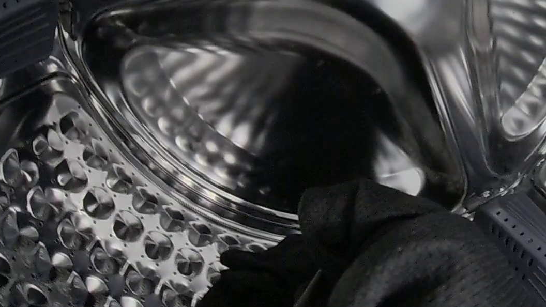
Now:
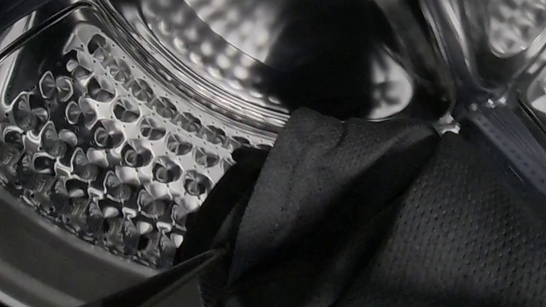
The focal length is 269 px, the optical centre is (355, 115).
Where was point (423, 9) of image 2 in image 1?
[433, 95]
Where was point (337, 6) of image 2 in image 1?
[339, 96]
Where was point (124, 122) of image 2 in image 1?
[95, 217]
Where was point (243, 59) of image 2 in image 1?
[233, 148]
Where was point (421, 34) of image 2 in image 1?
[430, 121]
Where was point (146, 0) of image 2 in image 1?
[130, 77]
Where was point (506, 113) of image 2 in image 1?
[522, 200]
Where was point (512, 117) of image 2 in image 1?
[528, 202]
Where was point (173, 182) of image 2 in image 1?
[148, 293]
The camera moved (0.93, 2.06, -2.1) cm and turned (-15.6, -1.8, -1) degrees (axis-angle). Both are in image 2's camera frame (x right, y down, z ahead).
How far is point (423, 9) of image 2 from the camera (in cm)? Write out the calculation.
In image 1: (433, 95)
Lens distortion: too large to triangulate
Depth ≈ 19.9 cm
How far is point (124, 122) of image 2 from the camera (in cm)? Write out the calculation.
In image 1: (95, 217)
Lens distortion: too large to triangulate
Depth ≈ 16.1 cm
